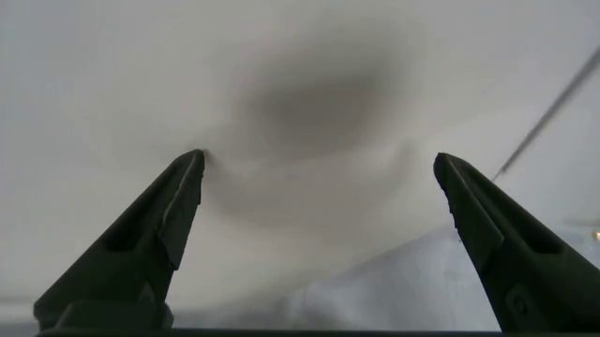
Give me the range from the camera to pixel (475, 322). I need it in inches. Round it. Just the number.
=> 21
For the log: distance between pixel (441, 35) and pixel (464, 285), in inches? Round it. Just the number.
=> 21
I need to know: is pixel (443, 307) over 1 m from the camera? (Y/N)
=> N.
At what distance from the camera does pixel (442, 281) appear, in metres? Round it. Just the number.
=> 0.57
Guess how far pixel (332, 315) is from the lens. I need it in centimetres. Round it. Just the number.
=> 61
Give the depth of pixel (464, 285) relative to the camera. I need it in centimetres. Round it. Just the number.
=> 56
